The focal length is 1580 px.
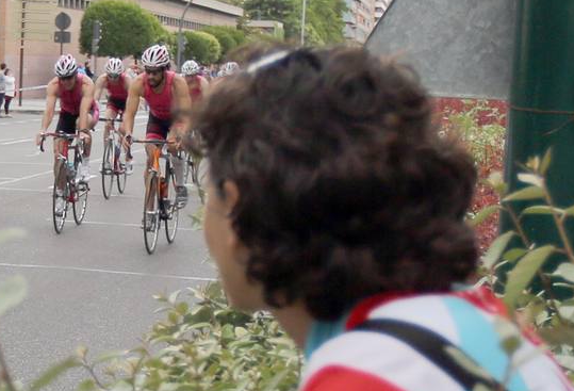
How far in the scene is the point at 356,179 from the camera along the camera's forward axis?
183cm

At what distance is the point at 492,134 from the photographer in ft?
57.6

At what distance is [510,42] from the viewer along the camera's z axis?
5009 mm

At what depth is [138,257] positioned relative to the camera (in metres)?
14.8

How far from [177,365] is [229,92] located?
1.10 metres

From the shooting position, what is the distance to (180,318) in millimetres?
3974

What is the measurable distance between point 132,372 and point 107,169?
1914 centimetres

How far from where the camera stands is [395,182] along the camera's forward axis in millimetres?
1854

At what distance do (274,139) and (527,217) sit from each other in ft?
10.8

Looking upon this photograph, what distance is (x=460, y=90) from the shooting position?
502 centimetres

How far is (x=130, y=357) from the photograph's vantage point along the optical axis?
3.23 meters

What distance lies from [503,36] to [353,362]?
347 centimetres

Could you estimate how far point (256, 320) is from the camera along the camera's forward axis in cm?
432

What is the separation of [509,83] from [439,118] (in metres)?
2.50

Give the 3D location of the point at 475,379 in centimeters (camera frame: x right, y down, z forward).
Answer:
(20, 19, 166)

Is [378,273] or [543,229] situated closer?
[378,273]

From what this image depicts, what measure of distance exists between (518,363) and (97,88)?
57.4 feet

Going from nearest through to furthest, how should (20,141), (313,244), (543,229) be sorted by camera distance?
1. (313,244)
2. (543,229)
3. (20,141)

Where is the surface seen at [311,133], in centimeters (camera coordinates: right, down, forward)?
(3, -7, 184)

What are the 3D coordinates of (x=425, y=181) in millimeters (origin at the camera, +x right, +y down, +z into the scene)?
(162, -16, 1887)

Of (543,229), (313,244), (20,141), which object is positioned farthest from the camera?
(20,141)
